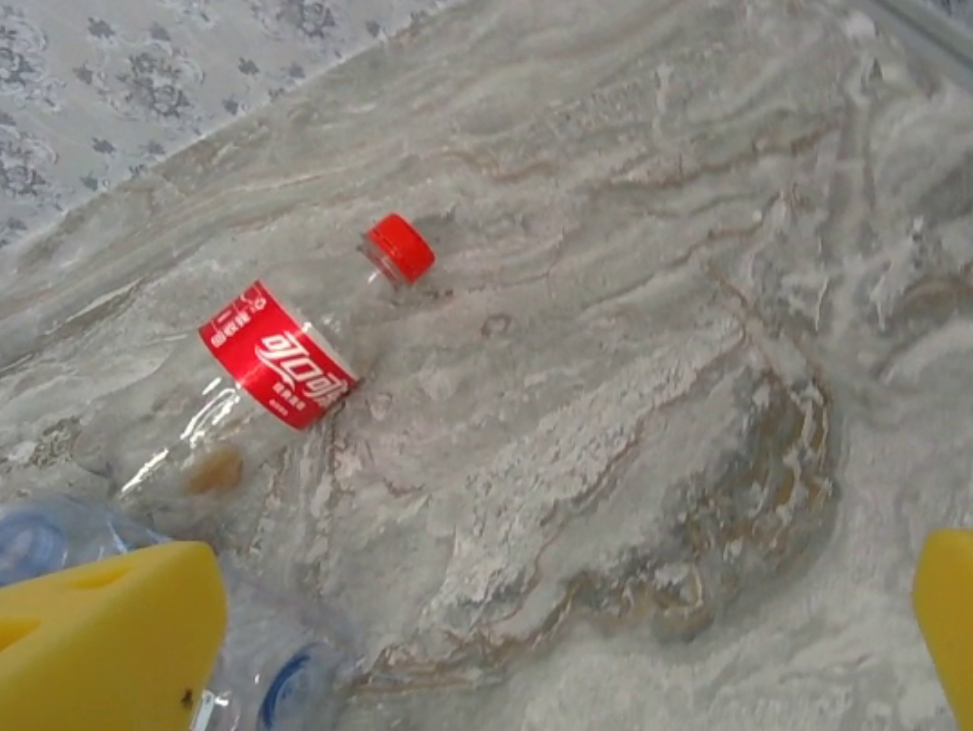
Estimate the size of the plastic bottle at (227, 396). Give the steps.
Real span ~ 18.8 cm
Endpoints: (110, 495), (419, 236)
Apparent span = sqrt((419 - 110)**2 + (495 - 236)**2) = 403 px
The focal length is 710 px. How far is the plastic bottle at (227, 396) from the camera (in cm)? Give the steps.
Distance = focal length * real span / apparent span = 710 * 18.8 / 403 = 33.1 cm
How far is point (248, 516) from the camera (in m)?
0.302
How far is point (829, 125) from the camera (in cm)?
32.0
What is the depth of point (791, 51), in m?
0.353
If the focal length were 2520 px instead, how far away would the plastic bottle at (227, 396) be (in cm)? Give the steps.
Distance = focal length * real span / apparent span = 2520 * 18.8 / 403 = 117.6 cm
